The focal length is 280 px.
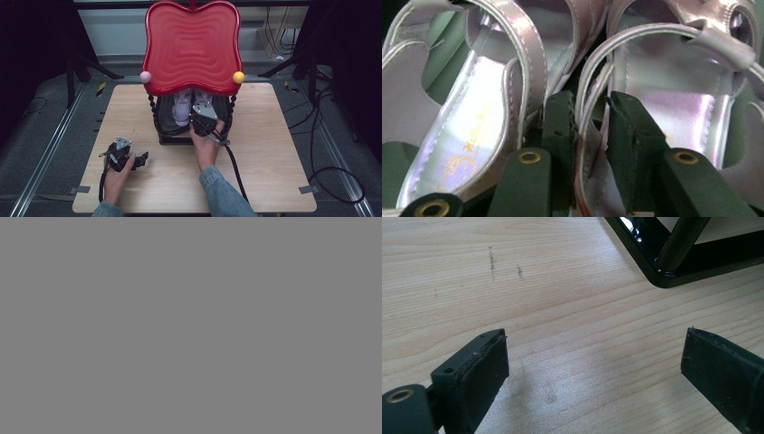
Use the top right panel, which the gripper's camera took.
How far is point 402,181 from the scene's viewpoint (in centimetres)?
13.5

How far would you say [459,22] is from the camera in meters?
0.187

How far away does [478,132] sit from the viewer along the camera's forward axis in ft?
0.421

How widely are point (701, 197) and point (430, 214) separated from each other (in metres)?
0.056

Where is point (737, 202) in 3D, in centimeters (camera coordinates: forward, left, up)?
(5.6, -3.3, -1.9)

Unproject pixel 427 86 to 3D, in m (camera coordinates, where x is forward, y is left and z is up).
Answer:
(0.168, 0.090, 0.014)

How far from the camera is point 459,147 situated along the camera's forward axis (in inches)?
4.31

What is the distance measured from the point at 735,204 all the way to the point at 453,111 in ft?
0.401

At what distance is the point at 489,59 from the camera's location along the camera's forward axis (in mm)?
137

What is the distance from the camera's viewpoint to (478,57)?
140 mm

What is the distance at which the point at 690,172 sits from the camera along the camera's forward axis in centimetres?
6.5

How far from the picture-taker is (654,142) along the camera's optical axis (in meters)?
0.073

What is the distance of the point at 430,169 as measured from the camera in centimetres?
10.4

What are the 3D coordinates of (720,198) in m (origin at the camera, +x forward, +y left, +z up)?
(0.057, -0.030, -0.018)
